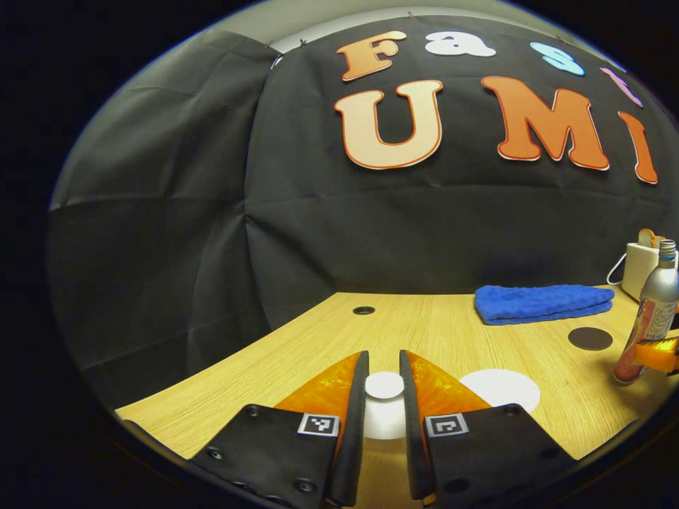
Question: Depth estimate for point (259,215), please. Answer in a sentence.
Answer: It's 71.3 cm away.

Question: Compared with point (342,179), is point (532,242) farther from the camera? (yes/no)
Answer: No

Question: Looking at this photo, what's the depth of point (484,193)? Answer in a sentence.
Answer: Its depth is about 45.9 cm.

Question: how far apart point (256,209) and point (484,193)
Answer in a sentence.
Answer: It comes to 68.4 cm.

Question: Taking depth into account, what's the distance between point (259,215) and point (467,183)? Tell me briefly.
Answer: approx 63.2 cm

